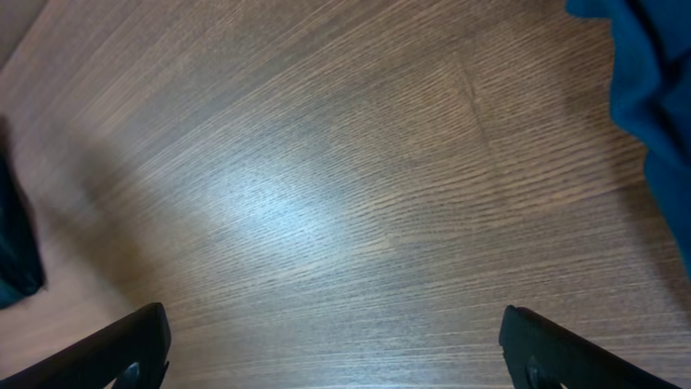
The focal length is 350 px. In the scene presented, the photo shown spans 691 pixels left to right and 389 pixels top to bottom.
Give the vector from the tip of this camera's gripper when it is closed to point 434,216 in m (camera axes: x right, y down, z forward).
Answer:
(0.057, -0.020, 0.123)

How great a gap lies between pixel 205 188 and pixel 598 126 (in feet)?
0.932

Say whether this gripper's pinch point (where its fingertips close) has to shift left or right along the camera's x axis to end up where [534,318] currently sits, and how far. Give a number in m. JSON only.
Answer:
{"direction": "right", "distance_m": 0.046}

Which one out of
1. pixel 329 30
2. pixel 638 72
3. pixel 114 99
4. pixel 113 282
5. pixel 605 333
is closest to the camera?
pixel 638 72

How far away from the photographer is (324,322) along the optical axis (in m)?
0.263

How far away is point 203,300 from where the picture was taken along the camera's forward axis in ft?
1.059

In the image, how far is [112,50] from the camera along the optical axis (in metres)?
0.351

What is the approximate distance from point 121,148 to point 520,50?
36.8 centimetres

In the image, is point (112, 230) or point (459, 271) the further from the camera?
point (112, 230)

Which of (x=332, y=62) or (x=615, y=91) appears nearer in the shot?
(x=615, y=91)

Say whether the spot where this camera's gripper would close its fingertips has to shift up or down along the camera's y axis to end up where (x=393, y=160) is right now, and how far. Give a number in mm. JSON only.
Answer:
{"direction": "up", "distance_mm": 56}

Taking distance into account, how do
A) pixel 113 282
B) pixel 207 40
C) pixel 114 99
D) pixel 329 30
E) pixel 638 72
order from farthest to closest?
pixel 113 282, pixel 114 99, pixel 207 40, pixel 329 30, pixel 638 72

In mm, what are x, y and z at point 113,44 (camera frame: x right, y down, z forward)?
(-230, -149, 349)

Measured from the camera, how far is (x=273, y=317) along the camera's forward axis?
0.285m

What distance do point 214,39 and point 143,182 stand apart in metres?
0.160

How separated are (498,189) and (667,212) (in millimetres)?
72

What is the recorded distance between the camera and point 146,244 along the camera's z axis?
35.5 centimetres

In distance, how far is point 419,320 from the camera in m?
0.228

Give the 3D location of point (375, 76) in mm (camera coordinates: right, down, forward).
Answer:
(21, -76, 226)

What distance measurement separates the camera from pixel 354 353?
25.4 cm

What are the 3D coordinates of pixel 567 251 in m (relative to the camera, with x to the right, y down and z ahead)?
(0.121, 0.031, 0.186)

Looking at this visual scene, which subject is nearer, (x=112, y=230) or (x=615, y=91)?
(x=615, y=91)

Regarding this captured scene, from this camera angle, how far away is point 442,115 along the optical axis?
0.688 ft

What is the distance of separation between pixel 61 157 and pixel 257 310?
0.326 metres

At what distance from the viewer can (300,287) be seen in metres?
0.270

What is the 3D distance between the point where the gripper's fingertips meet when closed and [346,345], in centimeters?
17.9

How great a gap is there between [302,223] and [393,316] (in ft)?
0.303
